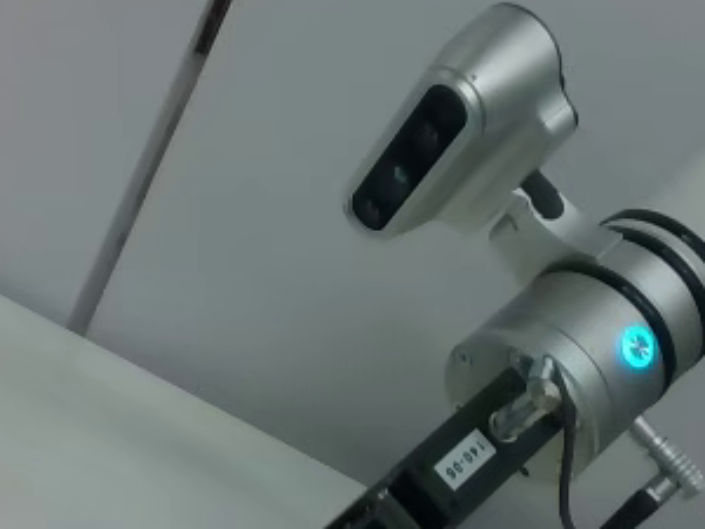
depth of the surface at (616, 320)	0.474 m.
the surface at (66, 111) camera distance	0.765 m.
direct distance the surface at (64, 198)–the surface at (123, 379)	0.109 m.
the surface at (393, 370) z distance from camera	0.772 m.
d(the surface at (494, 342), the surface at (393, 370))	0.307 m.
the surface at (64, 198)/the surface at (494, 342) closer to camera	The surface at (494, 342).
